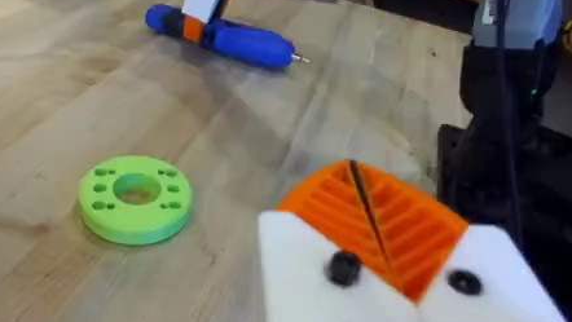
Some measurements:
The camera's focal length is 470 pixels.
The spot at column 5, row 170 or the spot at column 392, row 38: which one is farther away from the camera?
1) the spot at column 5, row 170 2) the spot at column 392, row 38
2
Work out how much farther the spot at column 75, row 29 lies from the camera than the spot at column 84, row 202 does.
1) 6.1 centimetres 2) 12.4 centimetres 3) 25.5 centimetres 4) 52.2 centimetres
3
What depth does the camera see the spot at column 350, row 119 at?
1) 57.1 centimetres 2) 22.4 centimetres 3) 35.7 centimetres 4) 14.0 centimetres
1
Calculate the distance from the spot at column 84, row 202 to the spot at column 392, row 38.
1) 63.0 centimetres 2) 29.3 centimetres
1
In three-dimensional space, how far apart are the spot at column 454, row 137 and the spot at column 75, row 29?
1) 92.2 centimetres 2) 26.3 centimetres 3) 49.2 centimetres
3
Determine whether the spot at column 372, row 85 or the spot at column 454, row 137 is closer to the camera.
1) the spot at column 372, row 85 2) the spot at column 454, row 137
2
